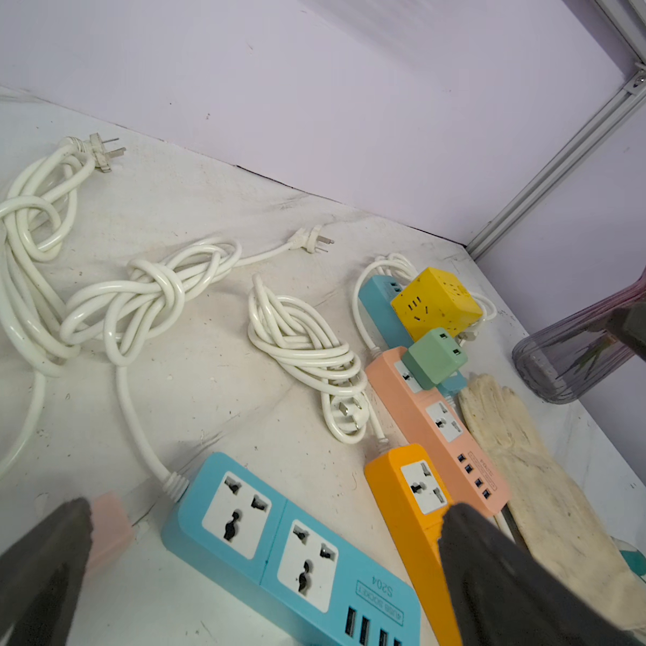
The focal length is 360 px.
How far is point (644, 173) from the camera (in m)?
0.598
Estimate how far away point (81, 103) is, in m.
0.426
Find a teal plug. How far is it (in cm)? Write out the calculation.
Pixel: (435, 355)
Edges: (413, 375), (455, 341)
Apparent span = √((455 − 413)² + (375 − 341)²) = 54 px
Actual span ≈ 5.1 cm
Distance = focal length × actual span / apparent span = 360 × 5.1 / 54 = 34.0 cm
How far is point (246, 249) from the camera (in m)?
0.425
